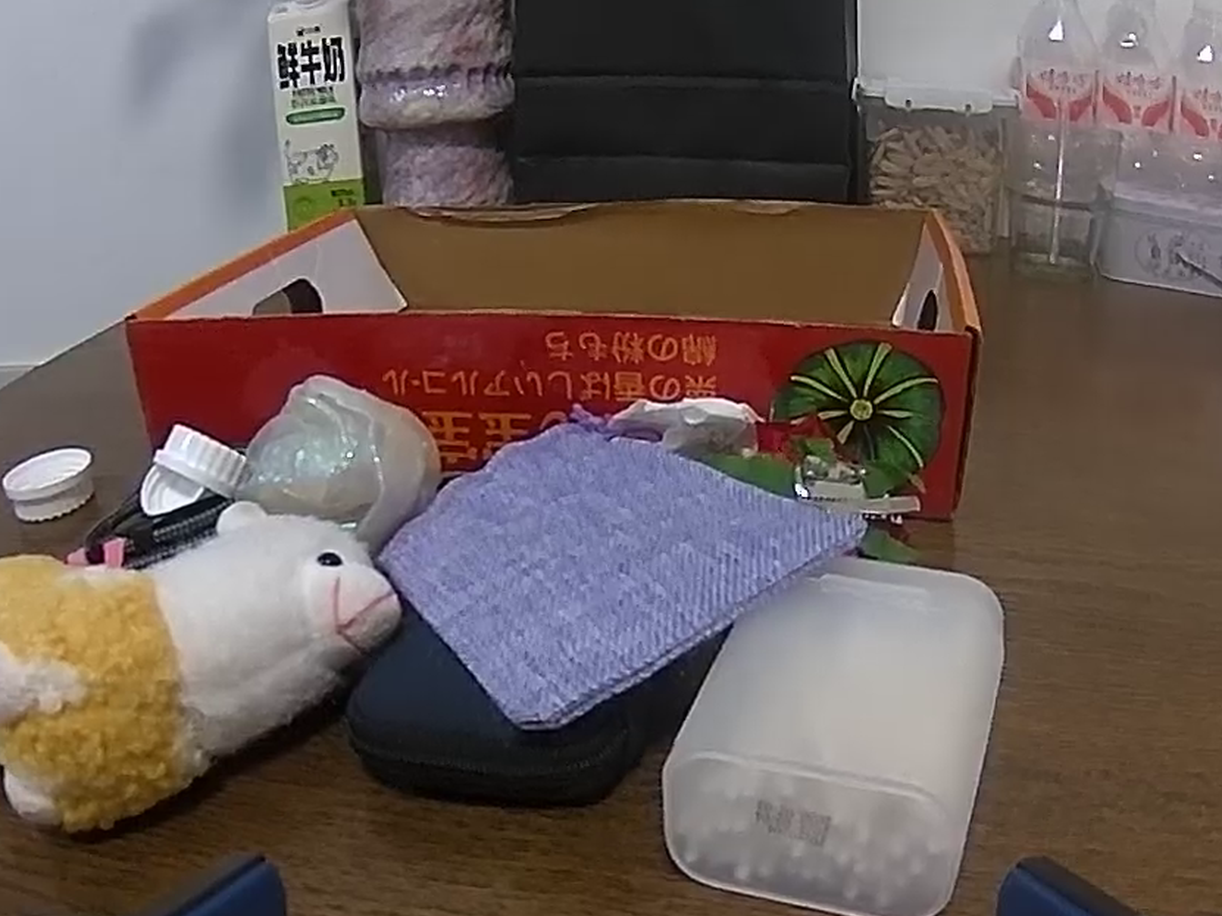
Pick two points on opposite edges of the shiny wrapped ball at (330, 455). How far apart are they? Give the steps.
Physical span ≈ 6.0 cm
Edges: (261, 429), (433, 493)
Apparent span = √((433 − 261)² + (493 − 429)²) = 184 px
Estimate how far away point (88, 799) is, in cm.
23.7
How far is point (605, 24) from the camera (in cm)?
73.1
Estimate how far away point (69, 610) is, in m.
0.235
